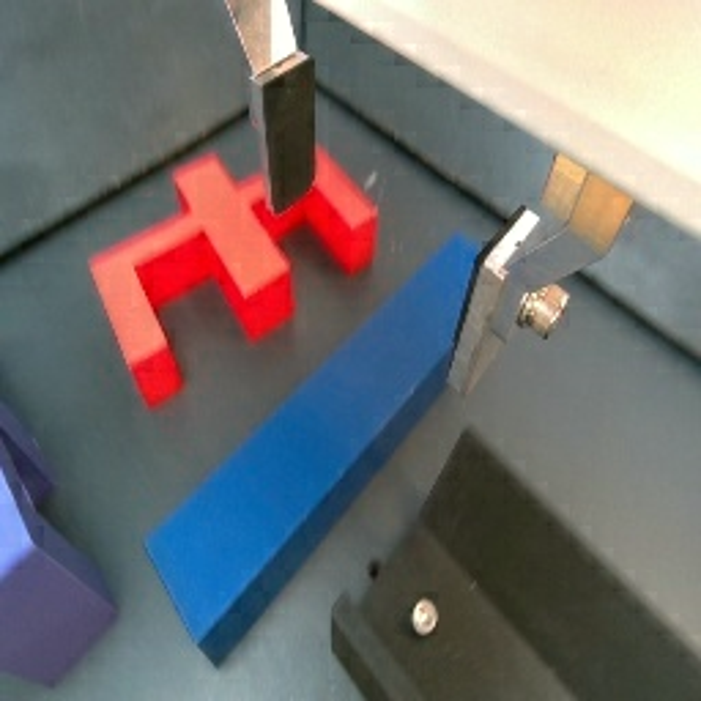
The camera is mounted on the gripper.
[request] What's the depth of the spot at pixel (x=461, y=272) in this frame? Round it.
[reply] Around 24 cm
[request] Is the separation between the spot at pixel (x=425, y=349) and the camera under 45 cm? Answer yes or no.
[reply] Yes
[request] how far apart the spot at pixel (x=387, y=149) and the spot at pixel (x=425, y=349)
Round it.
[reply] Around 19 cm
